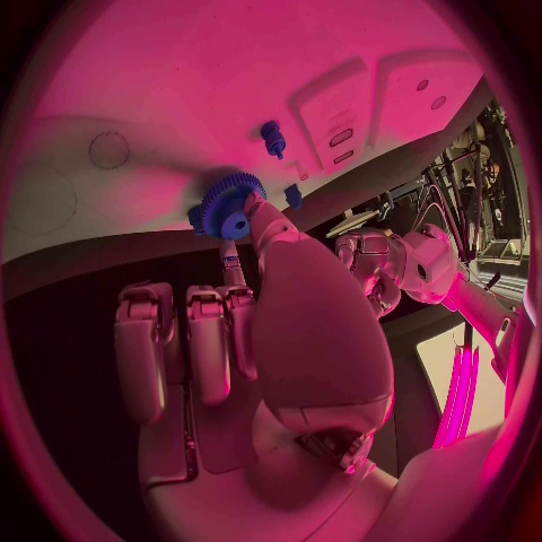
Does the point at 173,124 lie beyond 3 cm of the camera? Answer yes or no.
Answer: Yes
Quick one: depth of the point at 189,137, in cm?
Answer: Around 6.9 cm.
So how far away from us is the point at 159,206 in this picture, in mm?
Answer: Its depth is about 111 mm.
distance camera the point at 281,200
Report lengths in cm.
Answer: It's about 22.0 cm away.
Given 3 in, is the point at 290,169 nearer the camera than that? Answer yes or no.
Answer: No
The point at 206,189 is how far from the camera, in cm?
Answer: That's 12.4 cm.
